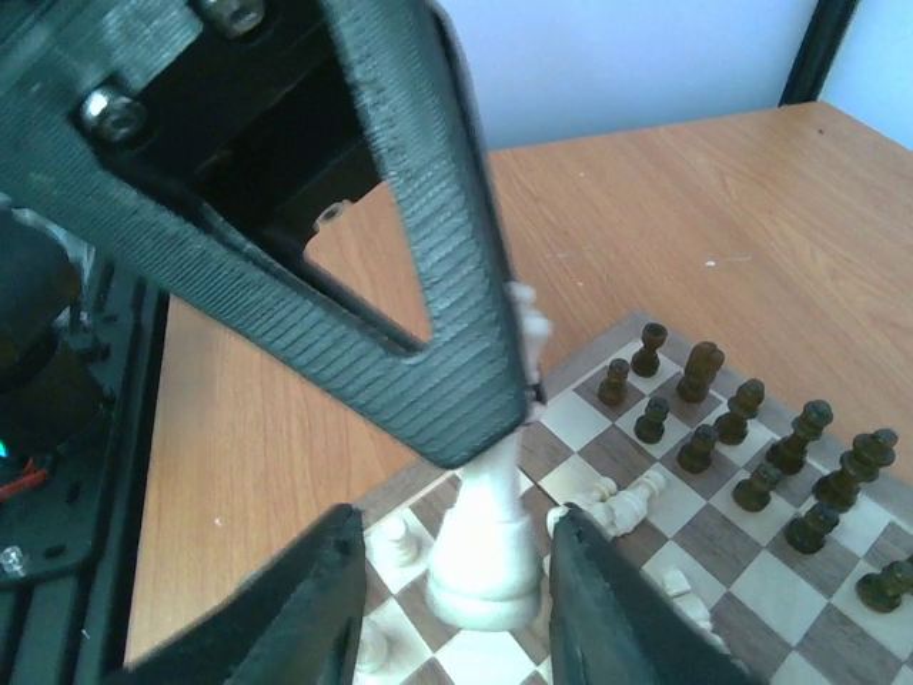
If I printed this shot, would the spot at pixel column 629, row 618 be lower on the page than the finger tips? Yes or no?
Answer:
Yes
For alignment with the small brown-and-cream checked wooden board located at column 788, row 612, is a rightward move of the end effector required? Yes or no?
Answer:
Yes
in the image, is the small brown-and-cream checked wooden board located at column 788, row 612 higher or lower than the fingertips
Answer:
Lower
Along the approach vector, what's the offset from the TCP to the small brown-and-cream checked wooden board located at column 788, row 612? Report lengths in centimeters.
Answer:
8.9
